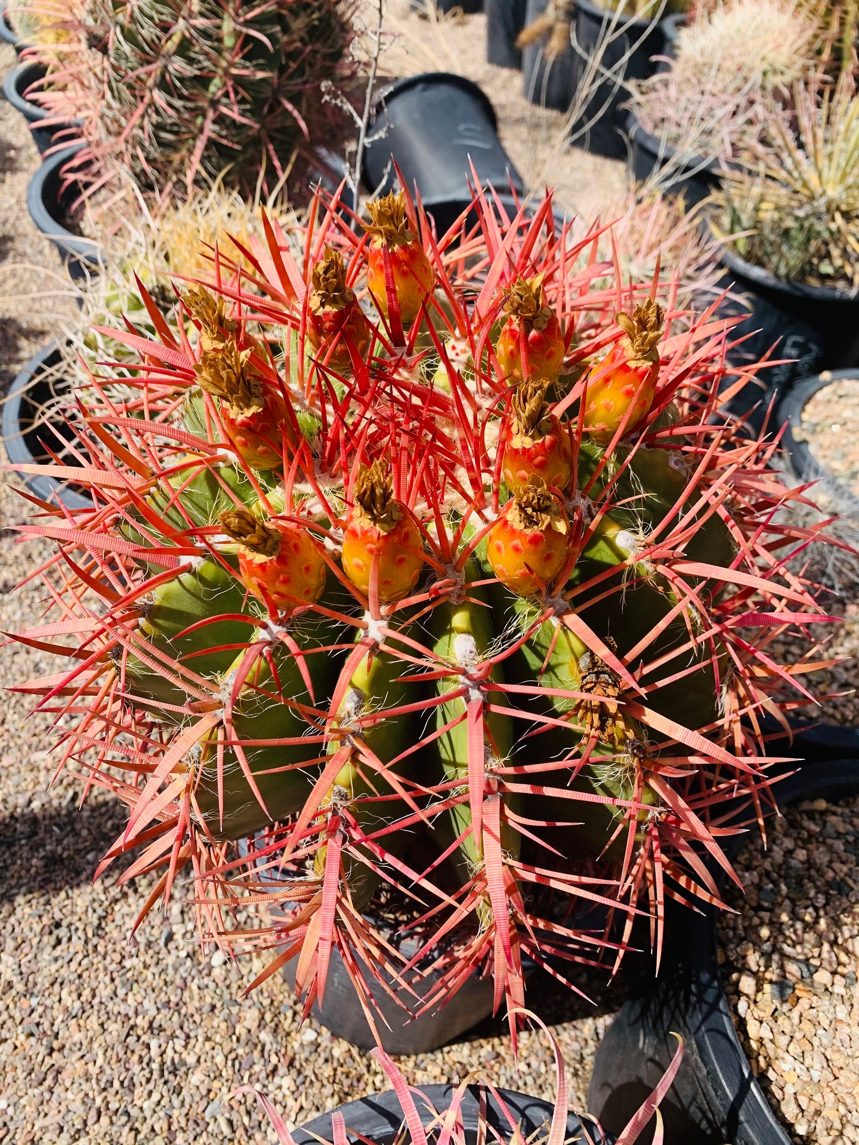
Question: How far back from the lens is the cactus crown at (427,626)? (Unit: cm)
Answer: about 49.5 centimetres

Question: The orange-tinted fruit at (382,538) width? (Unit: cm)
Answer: about 3.2 centimetres

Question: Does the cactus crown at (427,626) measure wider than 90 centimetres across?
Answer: no

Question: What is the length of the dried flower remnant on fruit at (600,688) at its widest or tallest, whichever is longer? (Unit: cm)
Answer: about 4.3 centimetres

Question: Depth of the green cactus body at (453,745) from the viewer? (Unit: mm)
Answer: about 487 millimetres

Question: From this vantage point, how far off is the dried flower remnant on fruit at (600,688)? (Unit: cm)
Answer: about 47.1 centimetres

